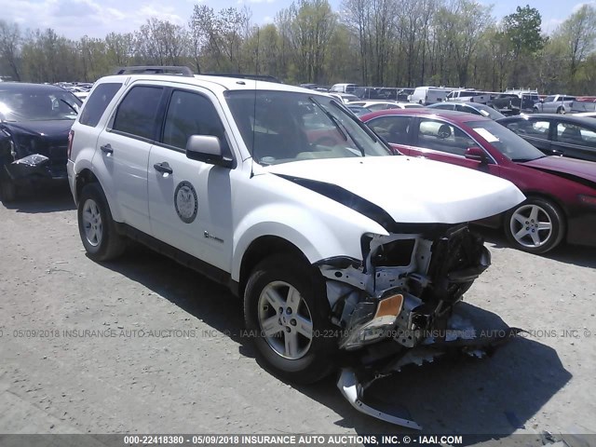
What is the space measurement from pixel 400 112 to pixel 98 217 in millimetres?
4885

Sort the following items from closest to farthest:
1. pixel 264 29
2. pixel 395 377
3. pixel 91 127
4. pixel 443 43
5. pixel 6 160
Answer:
pixel 395 377
pixel 91 127
pixel 264 29
pixel 6 160
pixel 443 43

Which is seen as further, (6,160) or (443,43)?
(443,43)

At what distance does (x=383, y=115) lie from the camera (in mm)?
8273

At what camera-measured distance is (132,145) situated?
15.7ft

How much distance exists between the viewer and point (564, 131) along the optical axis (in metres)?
8.95

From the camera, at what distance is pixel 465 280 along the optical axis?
133 inches

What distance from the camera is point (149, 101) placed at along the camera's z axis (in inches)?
189

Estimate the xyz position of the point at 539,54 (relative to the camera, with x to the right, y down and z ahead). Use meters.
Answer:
(29.07, -20.33, 62.12)

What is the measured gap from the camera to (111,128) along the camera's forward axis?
518cm

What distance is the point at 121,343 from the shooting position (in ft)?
13.1

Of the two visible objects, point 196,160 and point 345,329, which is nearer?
point 345,329

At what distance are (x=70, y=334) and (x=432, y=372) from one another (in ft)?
9.25

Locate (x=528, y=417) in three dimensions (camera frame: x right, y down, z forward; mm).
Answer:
(1443, 1216, 3234)

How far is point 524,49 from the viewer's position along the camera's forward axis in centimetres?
6406

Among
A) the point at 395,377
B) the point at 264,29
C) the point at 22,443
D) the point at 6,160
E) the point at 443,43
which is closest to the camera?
the point at 22,443

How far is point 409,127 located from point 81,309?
5.38 metres

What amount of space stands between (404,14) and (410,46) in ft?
12.2

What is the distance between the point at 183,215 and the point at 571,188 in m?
4.65

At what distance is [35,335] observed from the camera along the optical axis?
4113 mm

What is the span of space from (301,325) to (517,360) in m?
1.79

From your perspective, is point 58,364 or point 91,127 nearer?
point 58,364

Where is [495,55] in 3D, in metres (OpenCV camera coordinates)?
(24.35, -20.69, 63.56)
